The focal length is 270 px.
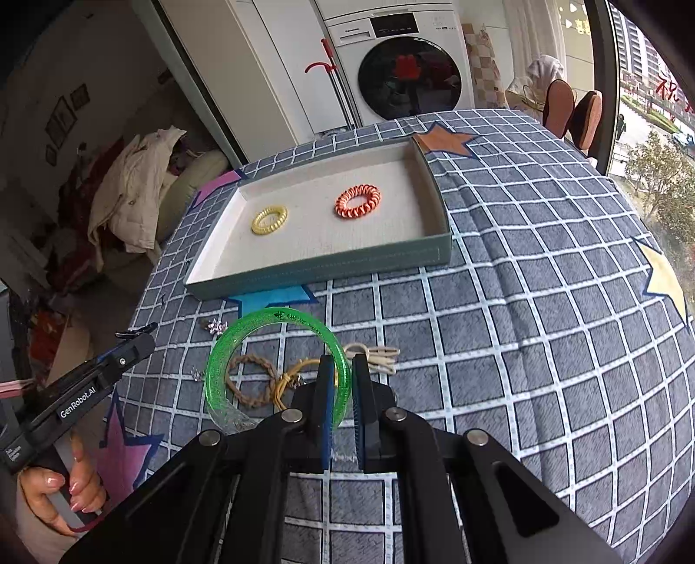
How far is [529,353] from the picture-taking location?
0.510 feet

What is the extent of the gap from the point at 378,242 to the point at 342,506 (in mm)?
232

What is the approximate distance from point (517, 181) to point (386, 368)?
10.98 inches

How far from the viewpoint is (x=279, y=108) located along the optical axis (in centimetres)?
87.2

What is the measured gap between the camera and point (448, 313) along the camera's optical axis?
19.8 cm

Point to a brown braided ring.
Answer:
(252, 382)

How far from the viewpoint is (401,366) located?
0.19 m

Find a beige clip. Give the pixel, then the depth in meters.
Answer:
(375, 352), 0.197 meters

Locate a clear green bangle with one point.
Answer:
[278, 317]

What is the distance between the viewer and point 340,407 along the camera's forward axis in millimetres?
116

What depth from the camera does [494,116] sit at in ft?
1.21

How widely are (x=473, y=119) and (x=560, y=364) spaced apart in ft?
1.50

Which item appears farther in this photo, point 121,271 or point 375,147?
point 121,271

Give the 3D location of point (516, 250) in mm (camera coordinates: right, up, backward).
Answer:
(163, 43, -205)

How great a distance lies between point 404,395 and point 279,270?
0.502 feet

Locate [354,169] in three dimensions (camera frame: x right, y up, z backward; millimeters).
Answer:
(21, 186, -361)

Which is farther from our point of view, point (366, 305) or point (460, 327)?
point (366, 305)

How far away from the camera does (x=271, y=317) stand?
0.465 feet

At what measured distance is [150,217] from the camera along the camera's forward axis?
0.88 m
